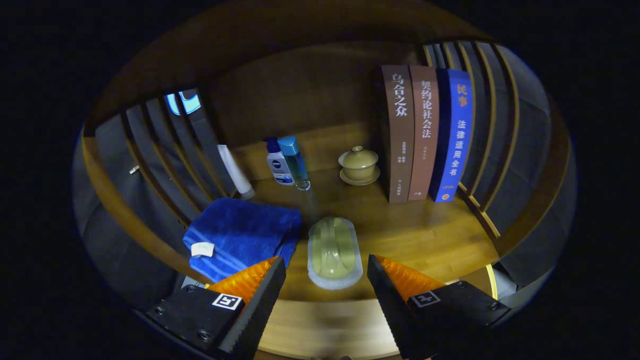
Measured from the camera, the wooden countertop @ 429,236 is 216 millimetres away.
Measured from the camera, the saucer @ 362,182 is 349 millimetres away.
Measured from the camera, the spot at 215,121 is 367 millimetres away.
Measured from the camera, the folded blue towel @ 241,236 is 228 millimetres away.
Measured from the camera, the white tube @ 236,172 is 381 millimetres away.
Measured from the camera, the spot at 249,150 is 431 millimetres away.
